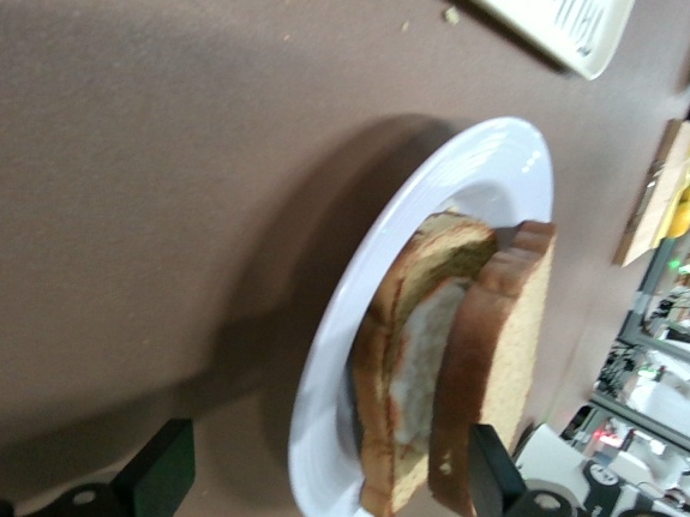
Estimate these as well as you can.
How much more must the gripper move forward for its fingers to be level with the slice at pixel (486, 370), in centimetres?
1.4 cm.
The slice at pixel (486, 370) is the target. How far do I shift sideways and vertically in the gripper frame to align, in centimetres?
Right 5.8 cm; up 2.4 cm.
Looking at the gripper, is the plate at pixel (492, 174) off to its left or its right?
Right.
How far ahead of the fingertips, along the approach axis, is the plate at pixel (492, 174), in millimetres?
62 mm.
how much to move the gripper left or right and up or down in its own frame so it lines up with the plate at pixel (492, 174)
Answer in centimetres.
Right 7.1 cm; up 10.3 cm.
